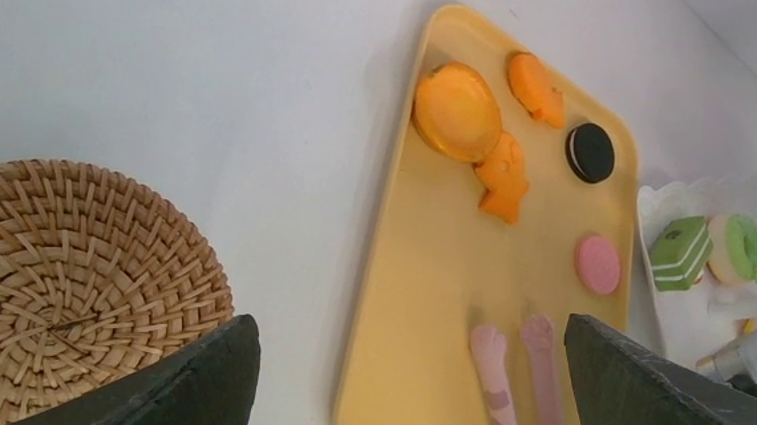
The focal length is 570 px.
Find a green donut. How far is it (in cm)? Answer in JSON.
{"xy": [735, 247], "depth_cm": 51.2}
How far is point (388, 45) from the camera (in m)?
0.360
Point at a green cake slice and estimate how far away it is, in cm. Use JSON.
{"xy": [680, 251], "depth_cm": 45.9}
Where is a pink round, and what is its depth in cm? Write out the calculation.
Location: (598, 262)
Opposite edges: (598, 234), (598, 292)
Span in the image = 292 - 234 = 58 px
Physical span ≈ 4.6 cm
Depth = focal length * physical span / span in the image = 570 * 4.6 / 58 = 45.2 cm
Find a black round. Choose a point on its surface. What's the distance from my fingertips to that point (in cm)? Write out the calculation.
Where the fingertips would meet: pixel (412, 329), depth ≈ 14.9 cm
Black round: pixel (590, 150), depth ≈ 44.1 cm
Forward = object depth - fingertip depth = 44.1 - 14.9 = 29.2 cm
Right of the fingertips ≈ 13.5 cm
Down from the fingertips ≈ -10.3 cm
Total distance = sqrt(forward^2 + right^2 + down^2) = sqrt(29.2^2 + 13.5^2 + (-10.3)^2) = 33.8 cm
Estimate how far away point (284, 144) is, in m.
0.308
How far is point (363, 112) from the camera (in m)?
0.340
